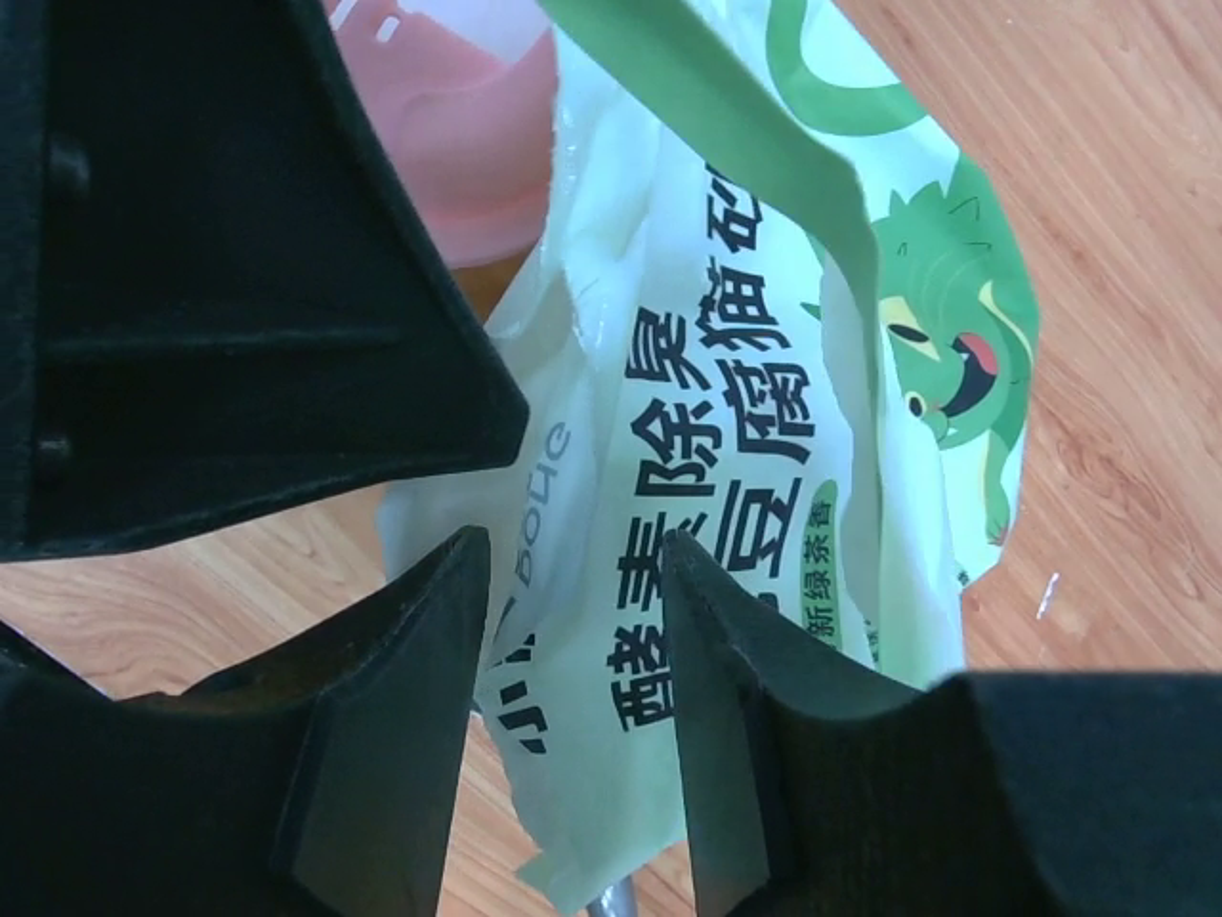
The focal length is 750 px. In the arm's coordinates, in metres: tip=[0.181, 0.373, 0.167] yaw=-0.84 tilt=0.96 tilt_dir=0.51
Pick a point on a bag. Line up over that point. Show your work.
Bag: at (760, 381)
Spot straight below the gripper: (573, 551)
Offset right in the image ≈ 0.050 m
Offset up in the image ≈ 0.038 m
Image right, in the arm's axes = (cos(yaw), sin(yaw)) = (cos(-0.84), sin(-0.84)) = (0.667, -0.745)
Image up, in the arm's axes = (-sin(yaw), cos(yaw)) = (0.745, 0.667)
Move = offset right · image right + offset up · image up = 0.050 · (0.667, -0.745) + 0.038 · (0.745, 0.667) = (0.062, -0.012) m
New position = tip + move = (0.181, 0.373) + (0.062, -0.012) = (0.243, 0.361) m
Length of the move = √(0.062² + (-0.012)²) = 0.063 m
Lined up already (within 0.02 m)? 0.063 ≥ 0.02, so no
